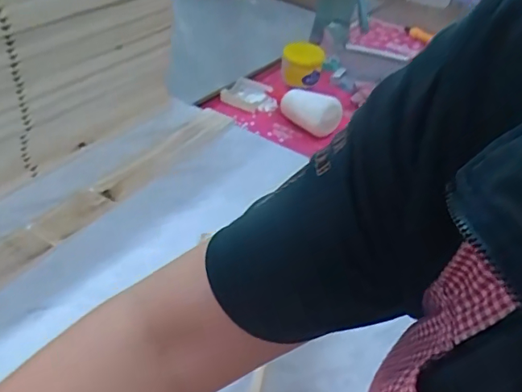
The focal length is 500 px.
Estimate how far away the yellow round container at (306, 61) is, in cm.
97.3
